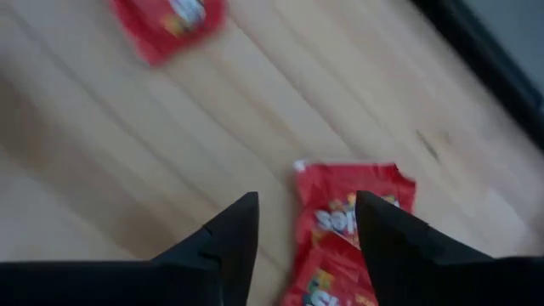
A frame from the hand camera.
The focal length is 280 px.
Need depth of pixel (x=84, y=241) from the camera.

about 13.9cm

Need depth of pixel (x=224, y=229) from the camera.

about 7.3cm

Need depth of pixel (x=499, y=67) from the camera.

about 21.8cm

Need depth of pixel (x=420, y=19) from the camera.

about 22.2cm

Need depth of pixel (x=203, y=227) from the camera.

about 7.5cm

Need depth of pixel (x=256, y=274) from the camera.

about 15.8cm

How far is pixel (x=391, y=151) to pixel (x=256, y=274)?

about 12.3cm

